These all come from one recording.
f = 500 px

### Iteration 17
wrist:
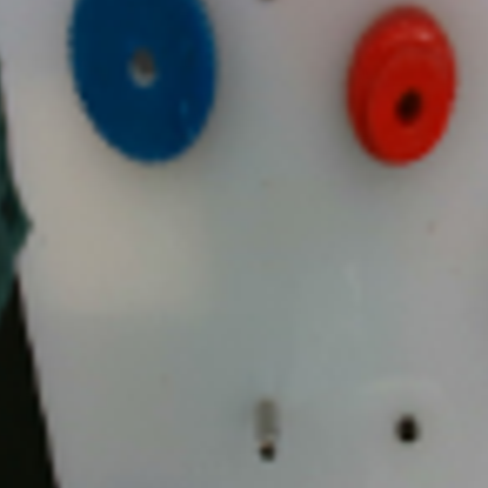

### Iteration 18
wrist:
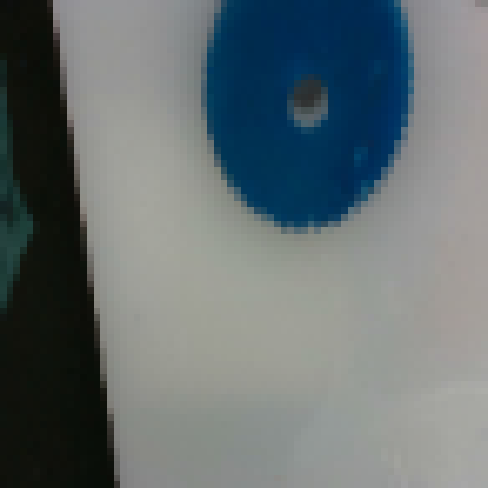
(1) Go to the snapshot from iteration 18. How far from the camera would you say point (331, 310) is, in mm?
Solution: Point (331, 310) appears at a camera distance of 312 mm.
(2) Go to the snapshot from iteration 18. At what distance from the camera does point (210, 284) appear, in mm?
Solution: Measured from the camera, point (210, 284) is 321 mm away.
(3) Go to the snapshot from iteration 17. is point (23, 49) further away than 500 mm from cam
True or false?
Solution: False
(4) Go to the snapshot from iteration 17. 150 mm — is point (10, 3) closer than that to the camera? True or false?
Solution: False
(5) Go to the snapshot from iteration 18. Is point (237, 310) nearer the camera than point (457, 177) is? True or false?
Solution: False
